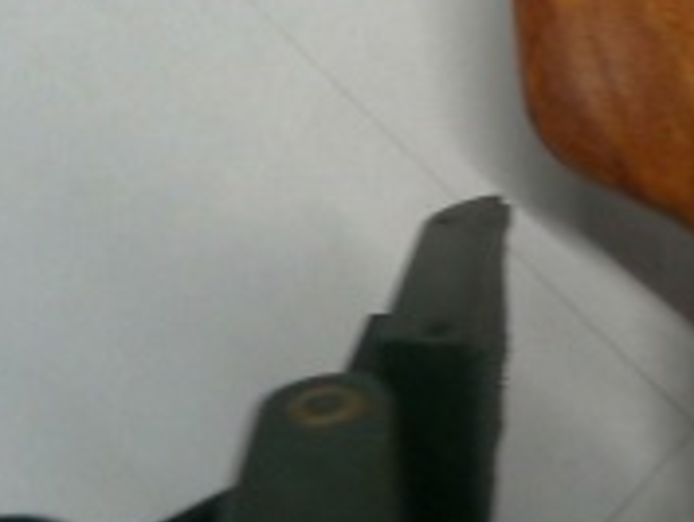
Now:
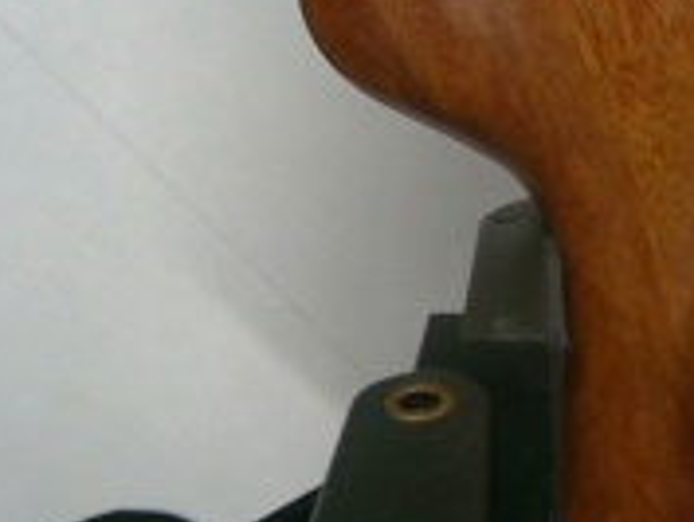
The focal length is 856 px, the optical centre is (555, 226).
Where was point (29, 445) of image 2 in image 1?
[55, 235]
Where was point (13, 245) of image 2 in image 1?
[7, 6]
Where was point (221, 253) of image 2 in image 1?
[249, 20]
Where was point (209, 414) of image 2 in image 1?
[251, 206]
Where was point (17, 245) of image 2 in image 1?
[12, 6]
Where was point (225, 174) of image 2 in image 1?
out of view
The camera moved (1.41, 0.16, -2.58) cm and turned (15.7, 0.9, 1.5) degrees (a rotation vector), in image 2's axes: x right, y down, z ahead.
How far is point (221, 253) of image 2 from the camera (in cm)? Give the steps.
In image 1: (249, 20)
Lens distortion: small
Corrected for the turn = (249, 20) rotated by (-15.7, -0.9, -1.5) degrees = (240, 266)
Parallax in x = 240 - 221 = 19 px
Pixels from centre = 240 - 555 = -315 px
Depth = (focal length · move right - pixels from centre · move ahead) / parallax = (856 · 1.41 - (-315) · (-2.58)) / 19 = (1206.96 - 812.7) / 19 = 394.26 / 19 = 20.8 cm
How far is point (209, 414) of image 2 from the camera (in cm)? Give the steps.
In image 1: (251, 206)
Lens distortion: small
Corrected for the turn = (251, 206) rotated by (-15.7, -0.9, -1.5) degrees = (228, 454)
Parallax in y = 454 - 414 = 40 px
Pixels from centre = 454 - 226 = 228 px
Depth = (focal length · move down - pixels from centre · move ahead) / parallax = (856 · 0.16 - 228 · (-2.58)) / 40 = (136.96 - (-588.24)) / 40 = 725.2 / 40 = 18.1 cm
